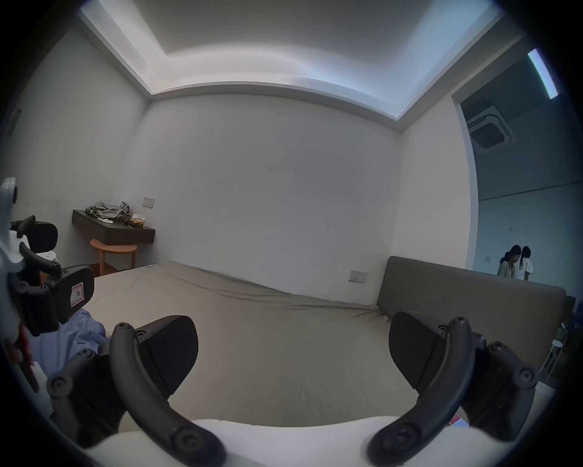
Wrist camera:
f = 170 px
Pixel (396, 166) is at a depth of 1.47 metres.
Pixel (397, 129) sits 1.45 metres from the camera.
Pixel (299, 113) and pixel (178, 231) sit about 1.64 metres from each other.
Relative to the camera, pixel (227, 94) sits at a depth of 1.43 metres.
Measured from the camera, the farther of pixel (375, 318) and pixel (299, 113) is pixel (299, 113).
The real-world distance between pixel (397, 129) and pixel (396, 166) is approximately 0.48 metres.
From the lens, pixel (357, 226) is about 1.45 metres away.
